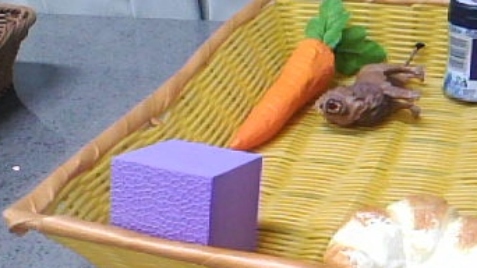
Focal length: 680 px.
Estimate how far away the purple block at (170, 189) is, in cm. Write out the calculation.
Actual size ≈ 8.1 cm
Edge pixels: (110, 182), (259, 201)
Size in the image = sqrt((259 - 110)^2 + (201 - 182)^2) = 150 px
Distance from the camera = focal length * actual size / size in the image = 680 * 8.1 / 150 = 36.7 cm
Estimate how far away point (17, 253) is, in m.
0.438
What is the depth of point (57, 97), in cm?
64.4
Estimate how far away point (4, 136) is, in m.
0.582
